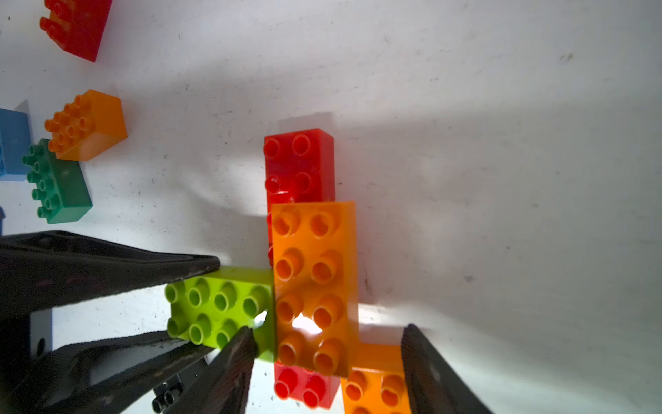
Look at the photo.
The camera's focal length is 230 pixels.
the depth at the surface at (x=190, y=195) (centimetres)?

16.6 centimetres.

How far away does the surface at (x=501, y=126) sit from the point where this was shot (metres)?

0.099 metres.

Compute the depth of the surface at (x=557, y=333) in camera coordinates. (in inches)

3.8 inches.

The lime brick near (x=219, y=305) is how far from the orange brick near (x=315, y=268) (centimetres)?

5.2 centimetres.

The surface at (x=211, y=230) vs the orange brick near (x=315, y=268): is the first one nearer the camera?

No.

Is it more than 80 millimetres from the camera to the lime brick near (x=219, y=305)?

Yes.

